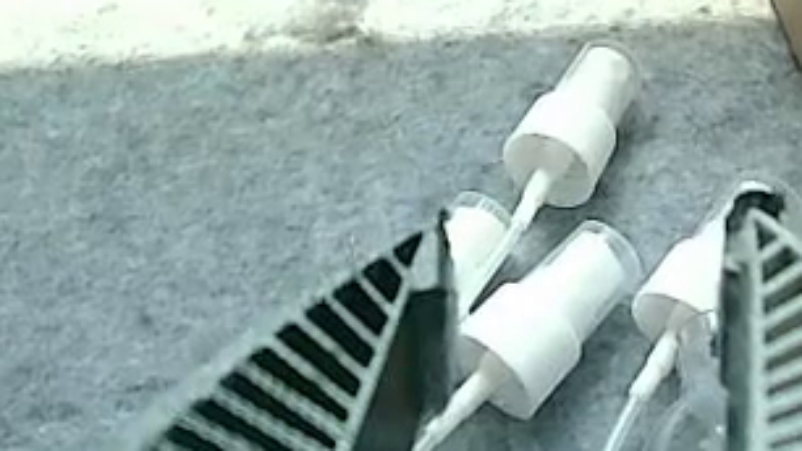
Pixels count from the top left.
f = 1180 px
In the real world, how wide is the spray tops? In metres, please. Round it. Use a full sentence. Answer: The breadth of the spray tops is about 0.02 metres.
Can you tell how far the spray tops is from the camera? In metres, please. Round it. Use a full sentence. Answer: The distance from the camera to the spray tops is 0.24 metres.
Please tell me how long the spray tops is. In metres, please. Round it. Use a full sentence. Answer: Taking its longest dimension, the spray tops measures about 0.04 metres.
